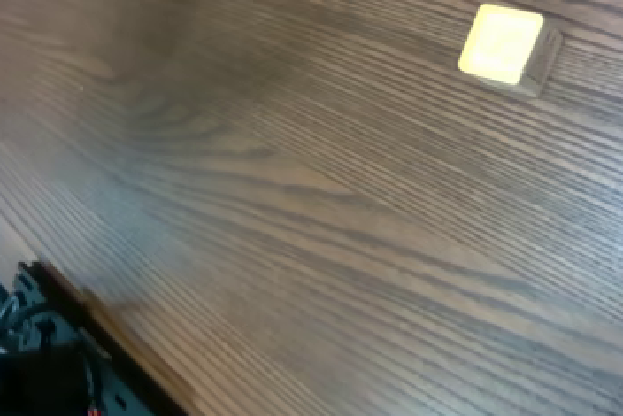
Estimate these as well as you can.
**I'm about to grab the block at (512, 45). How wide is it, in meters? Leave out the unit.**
0.038

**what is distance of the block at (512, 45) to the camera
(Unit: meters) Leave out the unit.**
0.242

